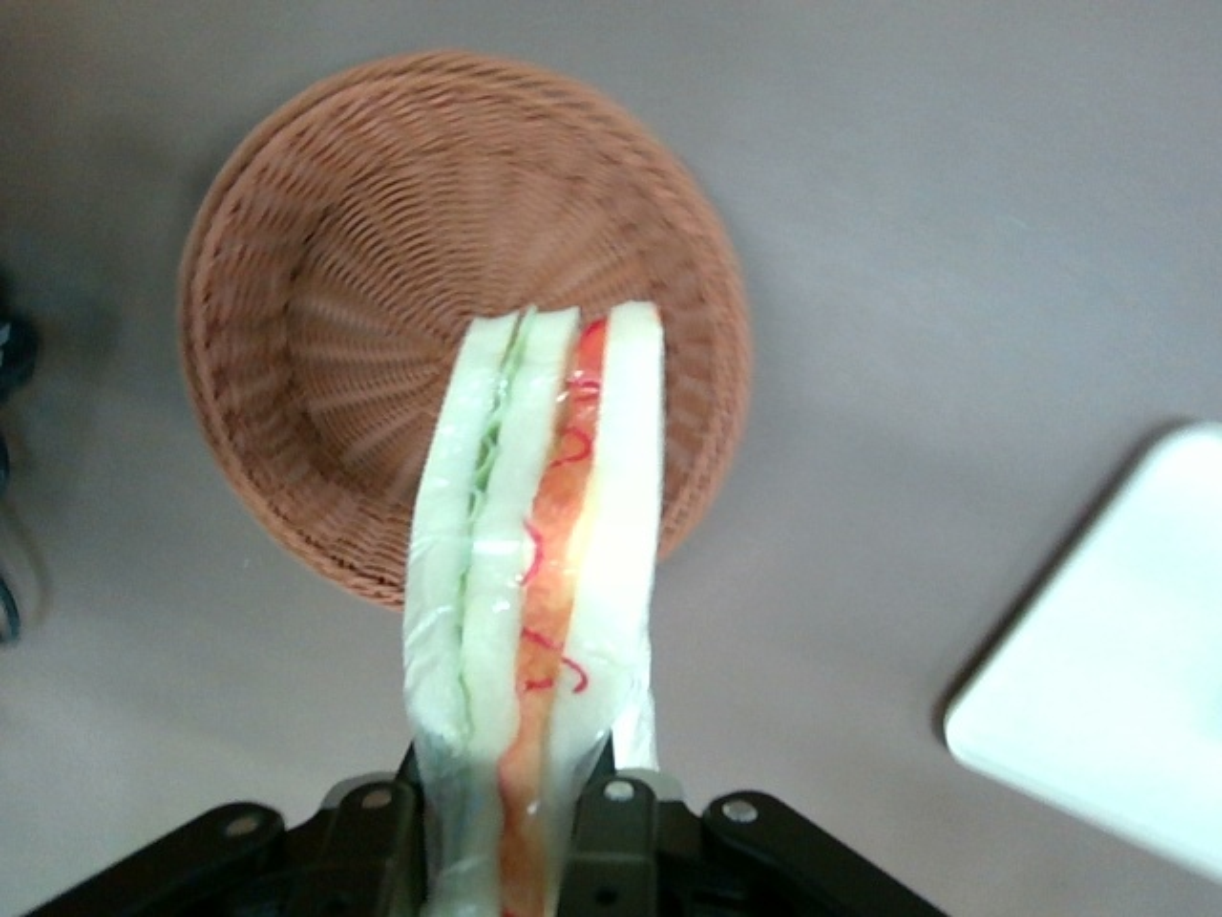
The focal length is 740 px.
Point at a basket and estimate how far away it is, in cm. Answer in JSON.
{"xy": [426, 191], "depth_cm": 38.8}
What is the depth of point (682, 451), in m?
0.404
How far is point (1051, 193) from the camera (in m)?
0.394
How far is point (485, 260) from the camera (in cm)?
39.8
